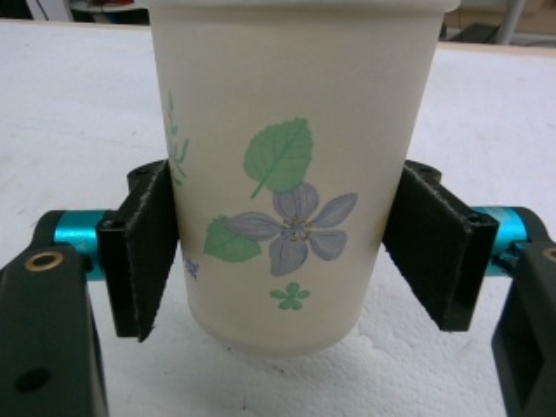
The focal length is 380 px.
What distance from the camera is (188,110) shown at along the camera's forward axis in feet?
0.241

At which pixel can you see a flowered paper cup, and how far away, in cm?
[291, 164], 7.3 cm

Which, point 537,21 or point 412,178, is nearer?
point 412,178

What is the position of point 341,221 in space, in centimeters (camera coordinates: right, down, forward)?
(1.3, 0.3, 8.3)

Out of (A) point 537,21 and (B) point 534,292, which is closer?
(B) point 534,292

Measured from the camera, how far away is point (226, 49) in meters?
0.064

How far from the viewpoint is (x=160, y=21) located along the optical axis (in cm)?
7.0

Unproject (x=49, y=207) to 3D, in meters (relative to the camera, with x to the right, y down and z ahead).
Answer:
(-0.120, 0.000, 0.190)

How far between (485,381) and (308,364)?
0.184ft

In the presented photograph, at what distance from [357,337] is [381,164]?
0.258ft

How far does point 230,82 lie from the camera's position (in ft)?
0.219

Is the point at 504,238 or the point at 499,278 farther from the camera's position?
the point at 499,278

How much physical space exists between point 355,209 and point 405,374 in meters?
0.074

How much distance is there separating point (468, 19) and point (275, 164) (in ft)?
8.398

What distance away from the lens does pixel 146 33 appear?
0.393 meters

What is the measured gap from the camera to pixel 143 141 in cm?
23.5

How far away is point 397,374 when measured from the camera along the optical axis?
0.127 metres

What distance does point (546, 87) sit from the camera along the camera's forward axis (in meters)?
0.269
